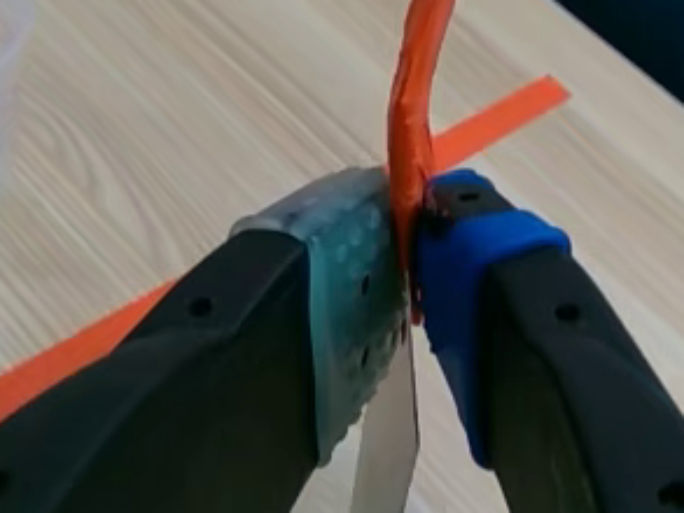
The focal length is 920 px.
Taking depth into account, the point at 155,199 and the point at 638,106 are 283 mm apart.
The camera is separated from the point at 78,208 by 392 mm.
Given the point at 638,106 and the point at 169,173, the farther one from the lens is the point at 638,106.
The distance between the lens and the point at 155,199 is 402 mm.
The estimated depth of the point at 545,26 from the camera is 543 mm.
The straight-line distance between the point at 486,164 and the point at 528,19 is 135 mm.
